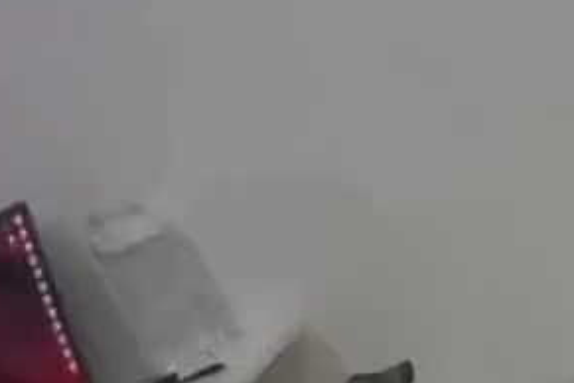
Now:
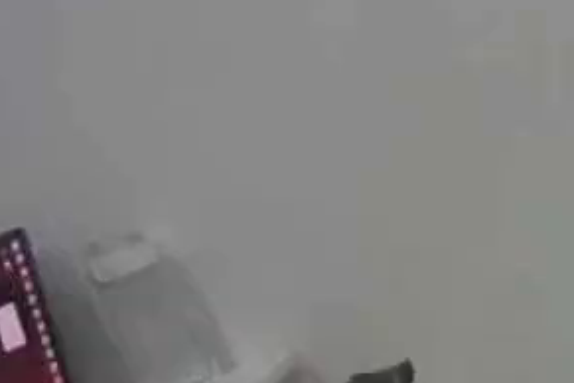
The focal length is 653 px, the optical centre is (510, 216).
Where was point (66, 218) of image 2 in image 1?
[66, 191]
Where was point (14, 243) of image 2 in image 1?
[17, 218]
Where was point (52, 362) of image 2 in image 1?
[60, 334]
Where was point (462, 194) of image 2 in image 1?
[461, 155]
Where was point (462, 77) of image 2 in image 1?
[458, 37]
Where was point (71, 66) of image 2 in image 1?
[64, 36]
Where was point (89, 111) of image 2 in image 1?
[84, 82]
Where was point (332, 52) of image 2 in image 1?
[326, 15]
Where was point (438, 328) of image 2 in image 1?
[441, 291]
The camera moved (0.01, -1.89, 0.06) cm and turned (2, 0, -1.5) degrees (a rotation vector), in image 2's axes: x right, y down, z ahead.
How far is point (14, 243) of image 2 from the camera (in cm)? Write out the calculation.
Match in image 1: (17, 218)
Lens distortion: too large to triangulate
Estimated depth ≈ 77.7 cm
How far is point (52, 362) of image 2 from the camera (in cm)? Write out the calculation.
Match in image 1: (60, 334)
Lens distortion: small
Corrected for the turn = (60, 334) rotated by (-2, 0, 1.5) degrees = (54, 346)
Parallax in y = 346 - 362 = -16 px
Pixels from centre = 346 - 216 = 130 px
Depth = (focal length * move down - pixels from centre * move ahead) / parallax = (653 * (-1.89) - 130 * 0.06) / (-16) = (-1234.17 - 7.8) / (-16) = -1241.97 / (-16) = 77.6 cm
